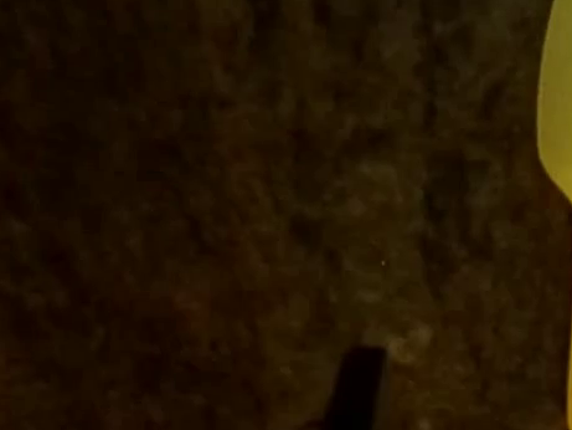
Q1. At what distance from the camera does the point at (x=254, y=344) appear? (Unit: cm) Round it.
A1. 31 centimetres

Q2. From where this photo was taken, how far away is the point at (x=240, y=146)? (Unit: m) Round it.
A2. 0.27 metres

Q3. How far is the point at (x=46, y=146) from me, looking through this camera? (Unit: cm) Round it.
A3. 29 centimetres

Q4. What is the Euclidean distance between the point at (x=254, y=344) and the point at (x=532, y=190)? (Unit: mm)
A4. 110 millimetres

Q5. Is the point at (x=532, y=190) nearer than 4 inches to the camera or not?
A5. Nope

